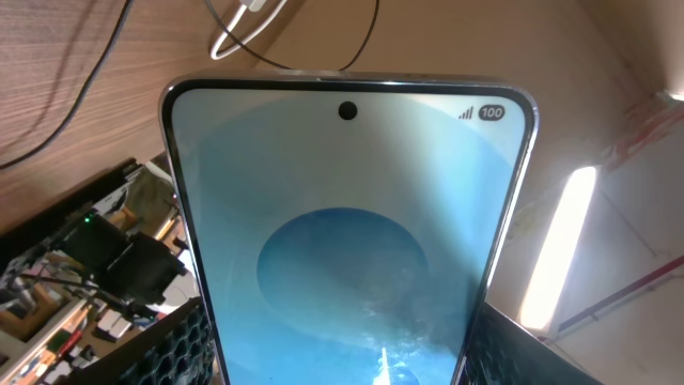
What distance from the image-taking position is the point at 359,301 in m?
0.083

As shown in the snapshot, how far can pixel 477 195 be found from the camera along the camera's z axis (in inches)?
2.80

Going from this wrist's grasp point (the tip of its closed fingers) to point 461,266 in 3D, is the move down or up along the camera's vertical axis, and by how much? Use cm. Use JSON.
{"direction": "up", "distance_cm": 1.7}

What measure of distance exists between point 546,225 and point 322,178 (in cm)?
222.8

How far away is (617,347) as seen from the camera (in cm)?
196.4

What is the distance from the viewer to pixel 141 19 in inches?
11.39

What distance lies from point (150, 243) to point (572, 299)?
2385mm

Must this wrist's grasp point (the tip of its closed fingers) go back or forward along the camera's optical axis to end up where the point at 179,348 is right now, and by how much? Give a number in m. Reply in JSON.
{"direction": "back", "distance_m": 0.021}

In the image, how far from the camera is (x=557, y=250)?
5.995 ft

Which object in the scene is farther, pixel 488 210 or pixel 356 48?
pixel 356 48

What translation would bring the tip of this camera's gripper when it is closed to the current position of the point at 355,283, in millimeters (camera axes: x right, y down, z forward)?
(4, -13, -14)

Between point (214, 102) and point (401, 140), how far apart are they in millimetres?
36

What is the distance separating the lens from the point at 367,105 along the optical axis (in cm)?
6.4

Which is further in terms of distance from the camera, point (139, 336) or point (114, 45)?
point (114, 45)

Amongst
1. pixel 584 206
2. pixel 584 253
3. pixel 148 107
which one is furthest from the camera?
pixel 584 253

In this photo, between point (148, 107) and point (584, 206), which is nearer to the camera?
point (148, 107)

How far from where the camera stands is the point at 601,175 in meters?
1.949

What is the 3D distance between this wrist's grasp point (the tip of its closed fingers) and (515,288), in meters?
2.266

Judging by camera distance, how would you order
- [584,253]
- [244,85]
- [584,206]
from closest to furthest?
[244,85] → [584,206] → [584,253]

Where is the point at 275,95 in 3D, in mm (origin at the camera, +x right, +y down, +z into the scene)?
(-12, -18, 63)

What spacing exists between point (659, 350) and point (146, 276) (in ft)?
8.260

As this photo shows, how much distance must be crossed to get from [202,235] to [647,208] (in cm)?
251.8

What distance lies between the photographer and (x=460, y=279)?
0.264 feet

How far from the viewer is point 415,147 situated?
0.067 meters

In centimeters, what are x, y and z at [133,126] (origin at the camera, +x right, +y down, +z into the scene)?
(-28.0, -9.0, 45.9)

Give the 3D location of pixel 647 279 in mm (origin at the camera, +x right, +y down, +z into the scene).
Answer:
(1712, 482, 1925)
